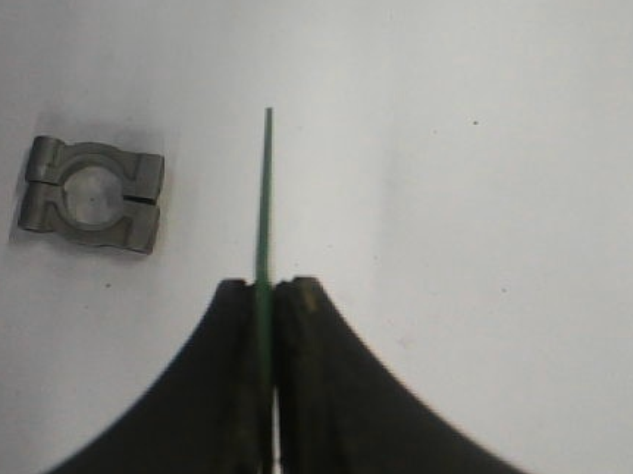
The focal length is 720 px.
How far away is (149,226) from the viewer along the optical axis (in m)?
0.276

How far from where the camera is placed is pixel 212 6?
1.009 ft

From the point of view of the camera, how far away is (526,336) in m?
0.307

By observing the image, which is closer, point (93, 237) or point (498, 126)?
point (93, 237)

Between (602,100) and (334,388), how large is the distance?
286 millimetres

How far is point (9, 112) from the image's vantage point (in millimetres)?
285

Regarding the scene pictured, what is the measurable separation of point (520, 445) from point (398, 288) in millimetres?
75

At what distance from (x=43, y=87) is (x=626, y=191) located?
253 millimetres

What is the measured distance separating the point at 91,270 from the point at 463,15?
7.80 inches

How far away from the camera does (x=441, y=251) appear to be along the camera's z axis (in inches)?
12.09

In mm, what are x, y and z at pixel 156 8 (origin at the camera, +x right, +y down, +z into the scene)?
(-70, -100, 303)

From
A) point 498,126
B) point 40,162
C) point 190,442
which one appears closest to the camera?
point 190,442

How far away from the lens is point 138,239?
0.901ft

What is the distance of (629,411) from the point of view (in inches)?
12.18

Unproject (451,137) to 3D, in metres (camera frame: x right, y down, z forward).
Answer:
(0.059, -0.044, 0.316)

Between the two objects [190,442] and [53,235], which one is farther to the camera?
[53,235]

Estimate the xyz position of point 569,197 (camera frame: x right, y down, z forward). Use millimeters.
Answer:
(108, -18, 320)

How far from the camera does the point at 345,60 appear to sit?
314 mm

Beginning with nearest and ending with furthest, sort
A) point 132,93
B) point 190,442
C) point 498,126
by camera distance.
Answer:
point 190,442 → point 132,93 → point 498,126

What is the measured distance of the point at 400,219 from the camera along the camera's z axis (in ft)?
1.005

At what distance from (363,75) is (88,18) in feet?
0.400

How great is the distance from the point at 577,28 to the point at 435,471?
1.017ft

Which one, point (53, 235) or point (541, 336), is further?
point (541, 336)
